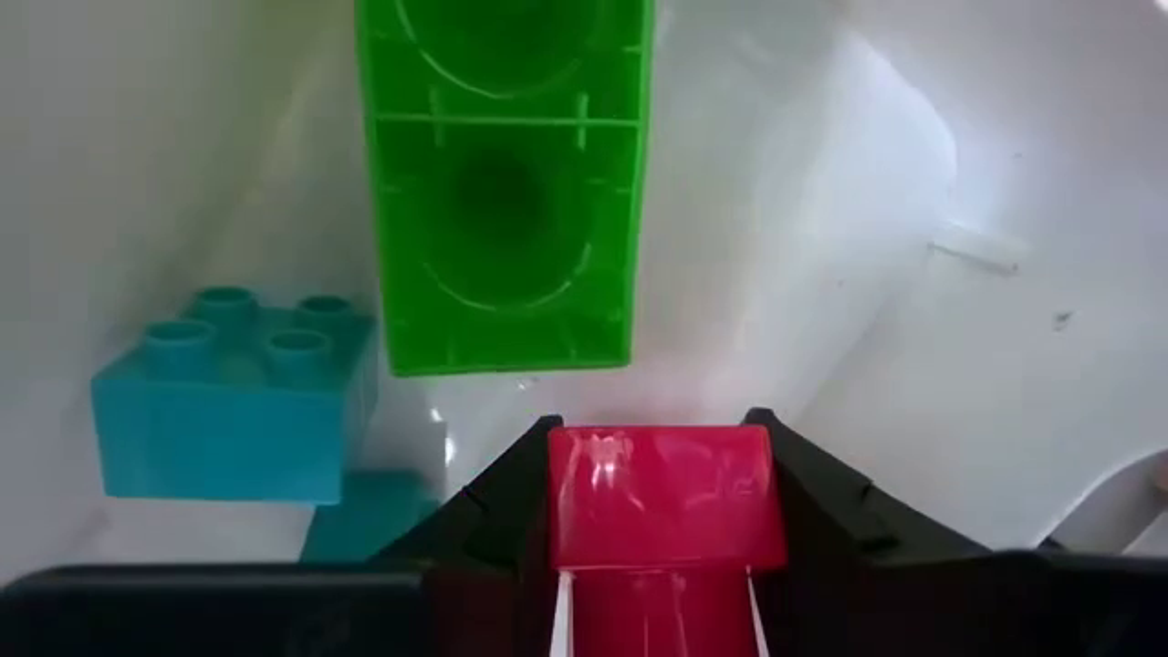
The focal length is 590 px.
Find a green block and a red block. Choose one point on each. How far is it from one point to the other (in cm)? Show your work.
Green block: pixel (502, 183), depth: about 8.1 cm
Red block: pixel (667, 497), depth: about 7.8 cm
Difference in the image plane: about 4.8 cm
Depth difference = 8.1 - 7.8 = 0.3 cm
Straight-line distance = sqrt(difference in the image plane^2 + depth difference^2) = sqrt(4.8^2 + 0.3^2) = 4.8 cm
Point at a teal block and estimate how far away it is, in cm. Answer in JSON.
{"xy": [229, 391], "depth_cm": 8.3}
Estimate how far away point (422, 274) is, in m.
0.080
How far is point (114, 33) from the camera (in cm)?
8.5
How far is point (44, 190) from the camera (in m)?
0.092
